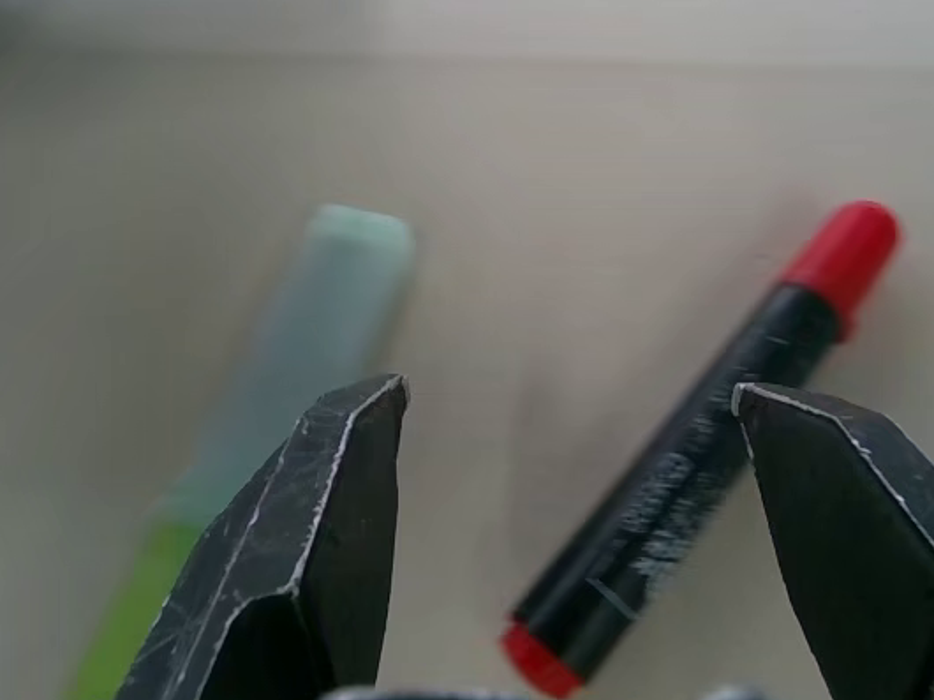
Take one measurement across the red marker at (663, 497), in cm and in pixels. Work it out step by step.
True size ~ 11.7 cm
Opposite edges: (525, 679), (885, 208)
Size in the image = sqrt((885 - 525)**2 + (679 - 208)**2) = 593 px
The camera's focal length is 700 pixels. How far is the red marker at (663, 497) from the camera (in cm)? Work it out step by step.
Depth = focal length * true size / size in the image = 700 * 11.7 / 593 = 13.8 cm
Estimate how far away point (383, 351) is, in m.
0.152
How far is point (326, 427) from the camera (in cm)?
7.6
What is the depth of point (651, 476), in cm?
12.7
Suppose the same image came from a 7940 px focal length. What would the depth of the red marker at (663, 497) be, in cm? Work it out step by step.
Depth = focal length * true size / size in the image = 7940 * 11.7 / 593 = 156.7 cm
